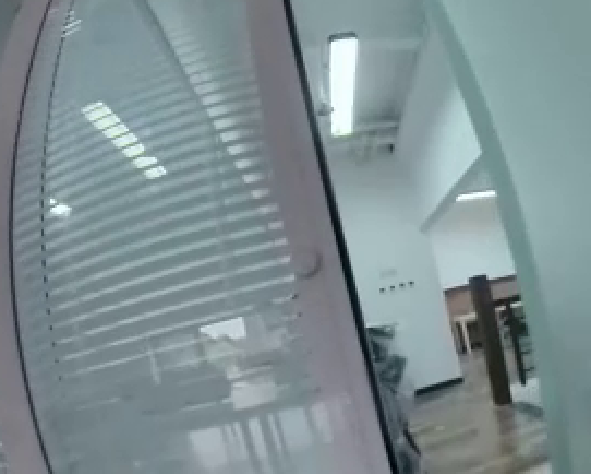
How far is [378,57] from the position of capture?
9.483ft

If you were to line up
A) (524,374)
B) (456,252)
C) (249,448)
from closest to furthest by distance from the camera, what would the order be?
(249,448), (524,374), (456,252)

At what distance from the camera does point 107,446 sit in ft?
1.029

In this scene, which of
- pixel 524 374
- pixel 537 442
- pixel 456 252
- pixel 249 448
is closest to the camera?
pixel 249 448

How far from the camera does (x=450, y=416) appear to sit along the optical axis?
90.91 inches

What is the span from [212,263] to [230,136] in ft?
0.501

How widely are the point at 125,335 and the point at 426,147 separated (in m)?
3.367

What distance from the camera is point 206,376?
1.076ft

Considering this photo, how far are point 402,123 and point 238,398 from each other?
12.750 feet

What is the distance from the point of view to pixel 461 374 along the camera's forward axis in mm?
3369

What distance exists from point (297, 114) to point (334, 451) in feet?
1.271

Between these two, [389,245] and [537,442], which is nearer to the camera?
[537,442]

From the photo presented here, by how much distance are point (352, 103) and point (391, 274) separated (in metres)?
2.046

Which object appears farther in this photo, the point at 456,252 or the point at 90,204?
the point at 456,252

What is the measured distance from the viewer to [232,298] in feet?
1.146

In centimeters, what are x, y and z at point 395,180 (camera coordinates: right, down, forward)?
(123.9, -75.2, 409.3)

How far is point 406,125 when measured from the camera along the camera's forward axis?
11.712ft

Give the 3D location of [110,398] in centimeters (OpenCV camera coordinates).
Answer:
(-22.0, 16.9, 33.0)

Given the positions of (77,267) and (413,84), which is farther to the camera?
(413,84)

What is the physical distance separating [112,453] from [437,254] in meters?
3.964

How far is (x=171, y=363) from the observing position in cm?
33.5

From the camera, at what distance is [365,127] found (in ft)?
12.269

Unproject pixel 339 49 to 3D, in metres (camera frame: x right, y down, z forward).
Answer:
(0.240, -1.239, 2.106)
